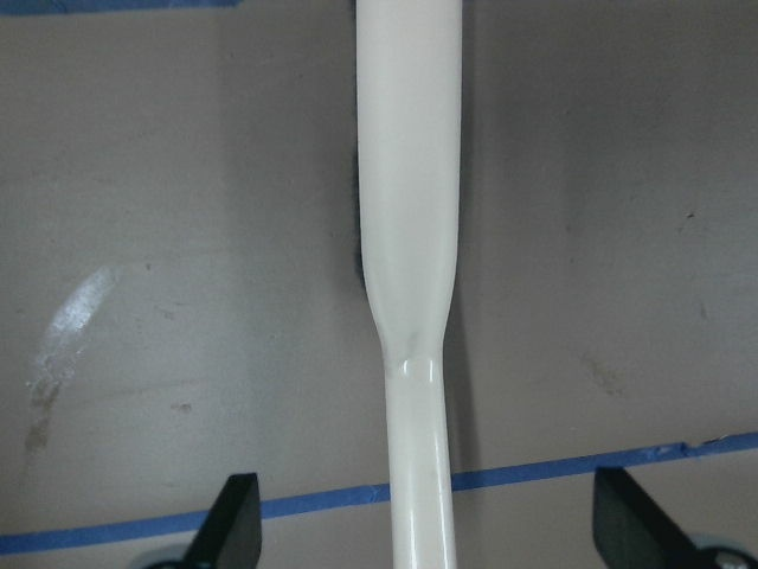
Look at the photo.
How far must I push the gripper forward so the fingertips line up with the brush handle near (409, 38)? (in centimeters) approx. 5.5 centimetres
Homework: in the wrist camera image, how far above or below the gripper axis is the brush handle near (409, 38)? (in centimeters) up 14.1 centimetres
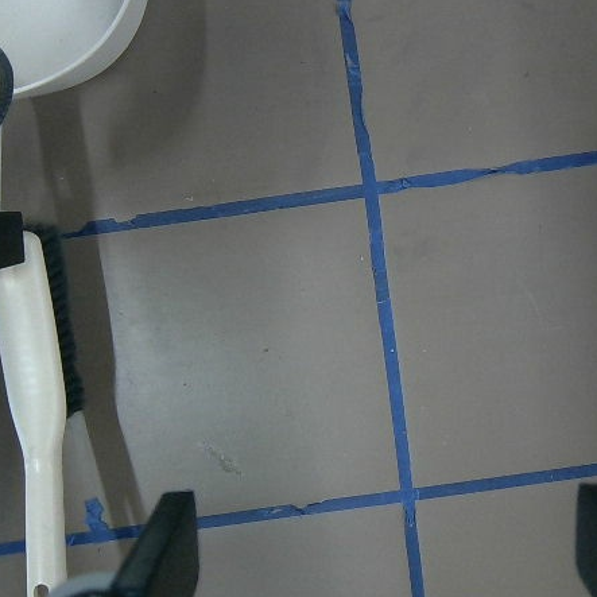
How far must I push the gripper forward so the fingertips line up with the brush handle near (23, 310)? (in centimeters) approx. 26.1 centimetres
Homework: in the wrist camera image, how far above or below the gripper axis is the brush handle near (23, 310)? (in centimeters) up 0.6 centimetres
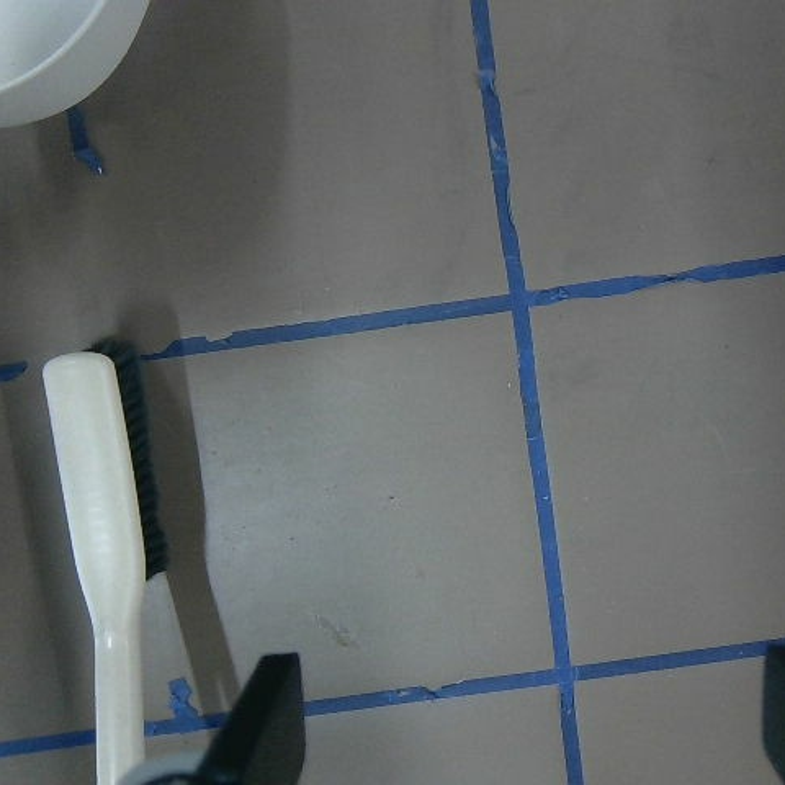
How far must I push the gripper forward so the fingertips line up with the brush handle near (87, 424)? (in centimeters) approx. 25.5 centimetres
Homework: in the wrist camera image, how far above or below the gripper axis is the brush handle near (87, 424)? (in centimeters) up 1.2 centimetres
